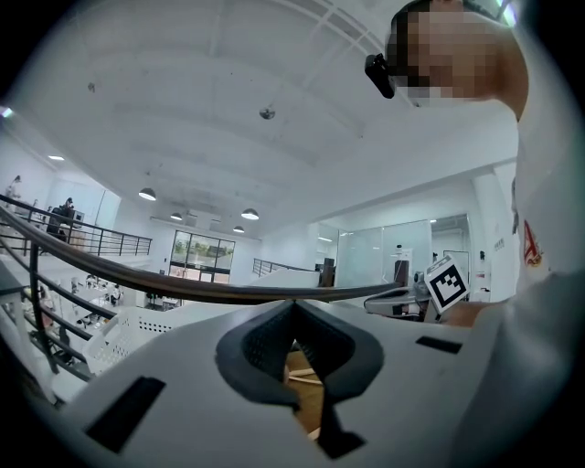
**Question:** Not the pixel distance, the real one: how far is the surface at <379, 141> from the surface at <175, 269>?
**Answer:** 28 feet

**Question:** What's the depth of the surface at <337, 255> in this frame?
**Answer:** 14 feet

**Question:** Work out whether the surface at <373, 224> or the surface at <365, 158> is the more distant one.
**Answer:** The surface at <373, 224>

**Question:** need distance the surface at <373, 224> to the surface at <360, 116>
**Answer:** 9 feet

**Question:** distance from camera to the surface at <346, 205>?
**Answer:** 8 feet

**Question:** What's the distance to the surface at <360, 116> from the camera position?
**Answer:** 6 feet

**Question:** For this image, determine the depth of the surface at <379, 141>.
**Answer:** 6 feet

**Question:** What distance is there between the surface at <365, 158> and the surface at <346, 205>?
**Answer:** 3 feet

